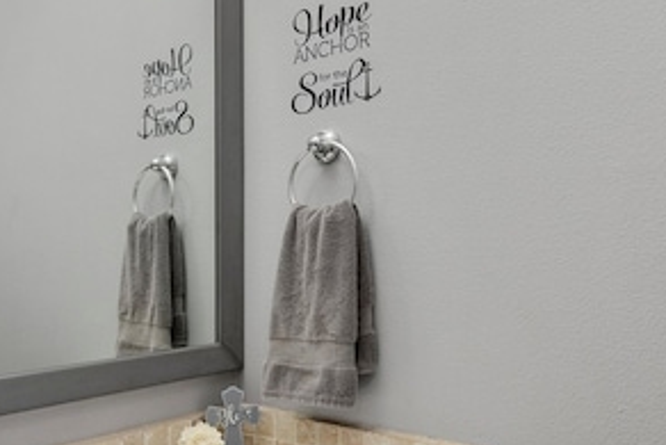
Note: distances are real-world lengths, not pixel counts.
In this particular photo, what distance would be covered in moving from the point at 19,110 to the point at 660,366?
109 cm

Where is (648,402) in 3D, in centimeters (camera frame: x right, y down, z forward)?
(43, 25, 95)

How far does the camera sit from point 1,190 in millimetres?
1133

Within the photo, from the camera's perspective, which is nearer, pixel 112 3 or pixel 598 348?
pixel 598 348

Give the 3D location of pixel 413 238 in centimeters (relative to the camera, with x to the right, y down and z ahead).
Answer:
(14, 3, 119)

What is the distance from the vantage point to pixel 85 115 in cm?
128

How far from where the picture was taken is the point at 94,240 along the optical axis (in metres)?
1.26

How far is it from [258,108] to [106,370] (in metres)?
0.61

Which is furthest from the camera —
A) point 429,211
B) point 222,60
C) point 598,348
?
point 222,60

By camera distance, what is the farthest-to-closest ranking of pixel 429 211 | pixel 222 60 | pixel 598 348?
pixel 222 60 > pixel 429 211 > pixel 598 348

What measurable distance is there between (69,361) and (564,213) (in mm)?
858

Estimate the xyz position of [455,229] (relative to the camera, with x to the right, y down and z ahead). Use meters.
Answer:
(0.20, 0.01, 1.15)

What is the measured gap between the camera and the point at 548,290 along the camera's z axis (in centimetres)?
105

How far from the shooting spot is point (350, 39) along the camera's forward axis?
128cm

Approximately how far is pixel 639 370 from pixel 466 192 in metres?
0.37

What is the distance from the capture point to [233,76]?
4.75ft

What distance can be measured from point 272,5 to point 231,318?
0.65 meters

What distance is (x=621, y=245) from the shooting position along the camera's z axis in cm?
98

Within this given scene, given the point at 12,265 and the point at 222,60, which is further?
the point at 222,60

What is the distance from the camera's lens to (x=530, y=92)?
1.07 meters

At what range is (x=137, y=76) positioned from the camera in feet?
4.46

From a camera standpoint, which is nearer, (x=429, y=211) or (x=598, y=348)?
(x=598, y=348)

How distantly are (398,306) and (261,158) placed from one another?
17.5 inches
